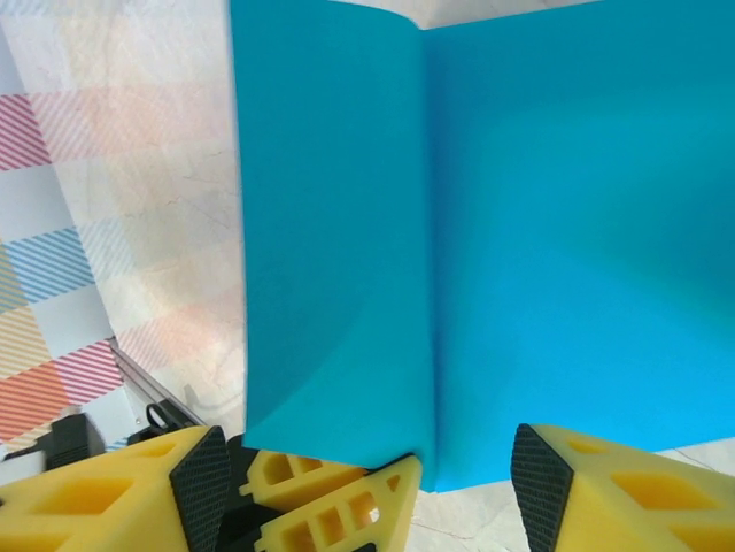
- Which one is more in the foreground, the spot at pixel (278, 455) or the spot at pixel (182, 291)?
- The spot at pixel (278, 455).
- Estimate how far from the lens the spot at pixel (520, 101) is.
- 0.120 metres.
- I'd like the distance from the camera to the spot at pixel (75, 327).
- 0.650 metres.
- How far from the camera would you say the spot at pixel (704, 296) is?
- 0.106 metres.
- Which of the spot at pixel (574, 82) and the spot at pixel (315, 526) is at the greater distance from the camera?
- The spot at pixel (315, 526).
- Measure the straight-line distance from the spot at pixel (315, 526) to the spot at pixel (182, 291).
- 0.267 metres.
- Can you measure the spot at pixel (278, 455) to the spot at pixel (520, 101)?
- 0.142 metres.
